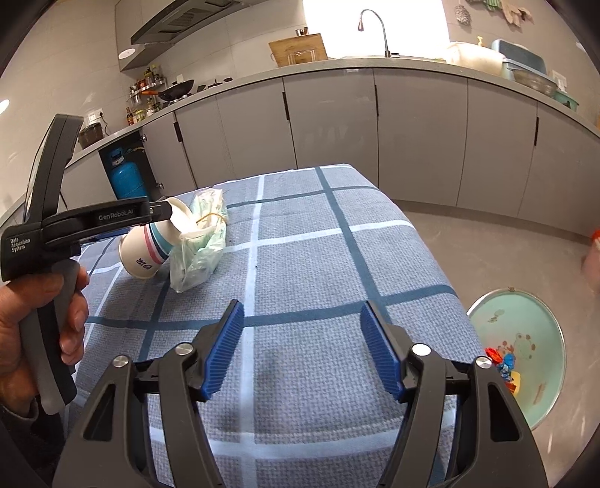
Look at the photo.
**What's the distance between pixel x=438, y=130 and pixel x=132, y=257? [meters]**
Straight line: 1.130 meters.

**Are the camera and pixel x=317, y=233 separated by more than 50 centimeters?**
No

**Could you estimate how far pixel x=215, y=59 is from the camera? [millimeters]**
1351 millimeters, roughly.

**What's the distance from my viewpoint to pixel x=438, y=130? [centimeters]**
It's roughly 80.5 centimeters from the lens.

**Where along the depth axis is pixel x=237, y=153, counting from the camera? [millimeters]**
1264 millimeters from the camera.

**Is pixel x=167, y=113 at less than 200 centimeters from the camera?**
Yes

